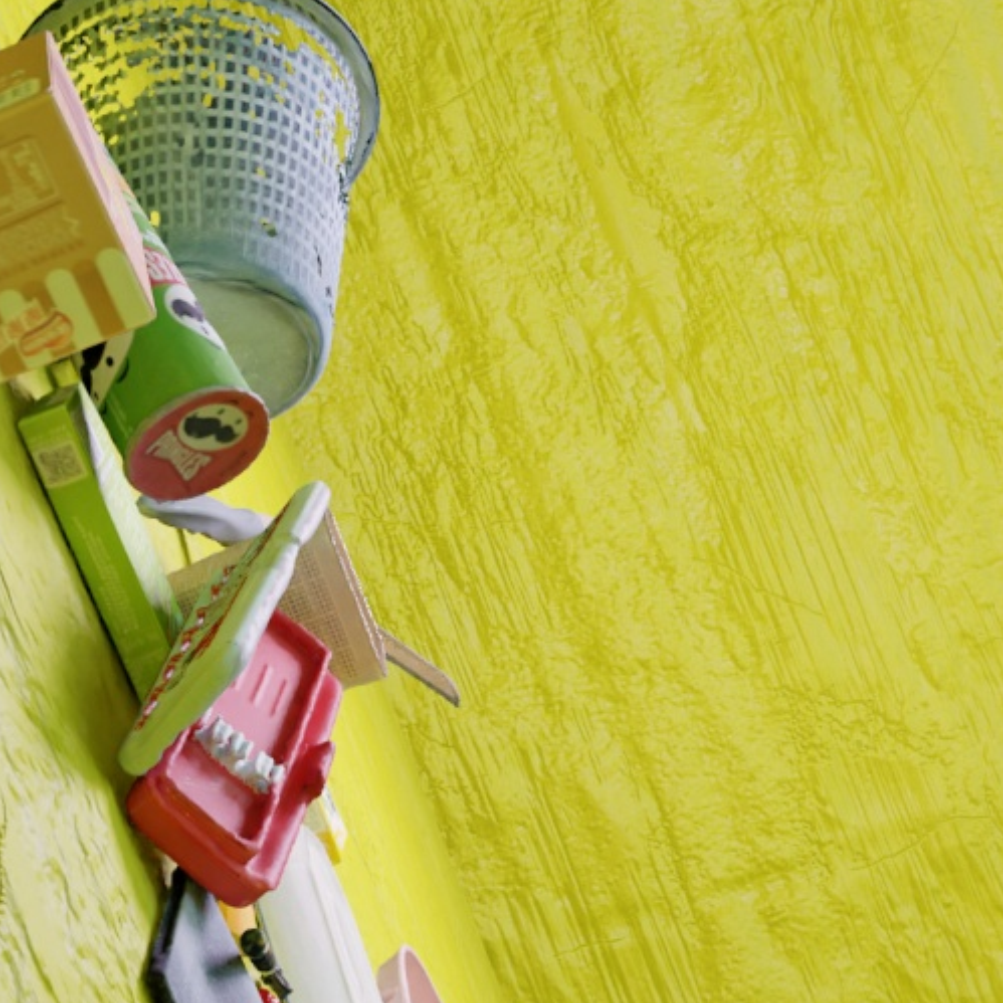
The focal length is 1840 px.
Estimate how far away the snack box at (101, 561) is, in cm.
89.0
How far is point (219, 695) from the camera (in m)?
0.772
